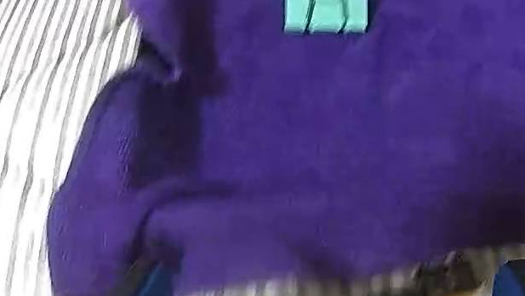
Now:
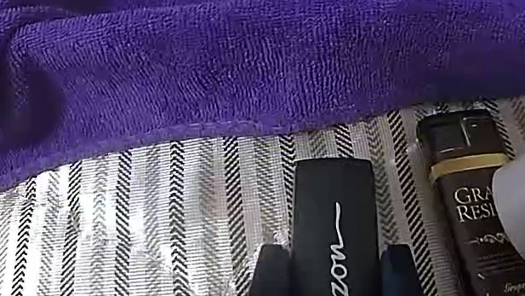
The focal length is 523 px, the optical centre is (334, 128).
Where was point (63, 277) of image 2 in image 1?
out of view
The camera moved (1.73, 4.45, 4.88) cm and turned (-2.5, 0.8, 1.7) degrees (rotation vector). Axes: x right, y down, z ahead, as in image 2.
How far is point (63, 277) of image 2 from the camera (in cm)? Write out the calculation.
Same point in image 1: out of view, so can't triangulate
Estimated depth: about 12.2 cm
